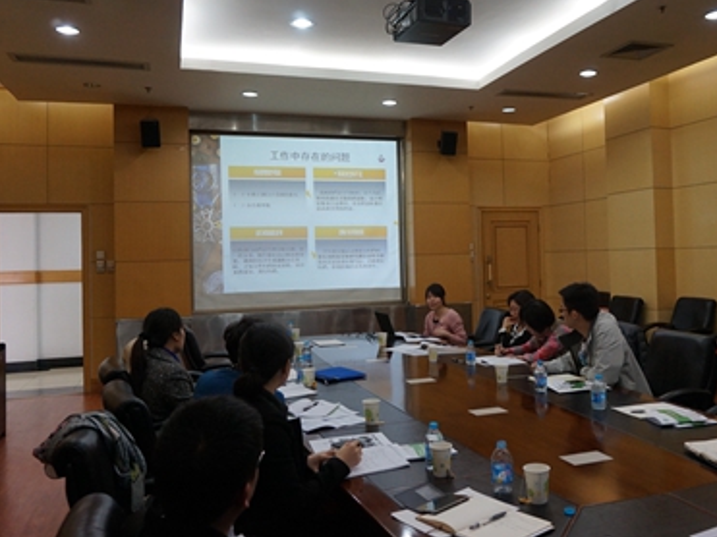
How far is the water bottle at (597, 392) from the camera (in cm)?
293.8
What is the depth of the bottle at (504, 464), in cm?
196.5
